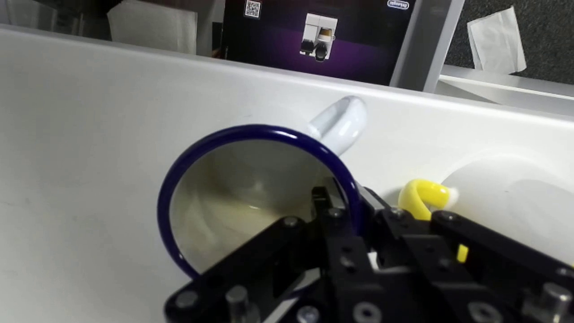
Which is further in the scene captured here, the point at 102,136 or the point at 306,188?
the point at 102,136

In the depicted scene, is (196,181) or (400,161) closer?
(196,181)

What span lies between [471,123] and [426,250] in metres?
0.135

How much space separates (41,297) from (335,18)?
1.355 ft

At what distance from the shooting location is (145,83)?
0.203 metres

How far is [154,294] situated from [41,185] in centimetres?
13.0

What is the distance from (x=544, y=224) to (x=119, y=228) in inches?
10.96

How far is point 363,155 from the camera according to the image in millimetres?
208

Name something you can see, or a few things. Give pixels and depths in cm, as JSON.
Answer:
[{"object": "counter", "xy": [67, 170], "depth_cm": 23.4}, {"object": "blue-rim mug", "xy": [241, 197], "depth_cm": 20.2}]

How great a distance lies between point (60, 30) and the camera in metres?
0.327

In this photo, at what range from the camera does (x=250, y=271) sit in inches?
3.74

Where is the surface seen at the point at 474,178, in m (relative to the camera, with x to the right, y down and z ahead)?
(0.119, 0.011, 0.190)

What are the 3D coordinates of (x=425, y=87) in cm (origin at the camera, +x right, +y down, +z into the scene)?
(14.6, -7.5, 31.2)

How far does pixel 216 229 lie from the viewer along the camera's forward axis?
0.621 feet

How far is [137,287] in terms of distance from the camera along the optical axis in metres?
0.275

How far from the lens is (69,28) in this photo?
32.0 centimetres

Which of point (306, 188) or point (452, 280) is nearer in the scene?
point (452, 280)

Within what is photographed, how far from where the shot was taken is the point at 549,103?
1.231 ft
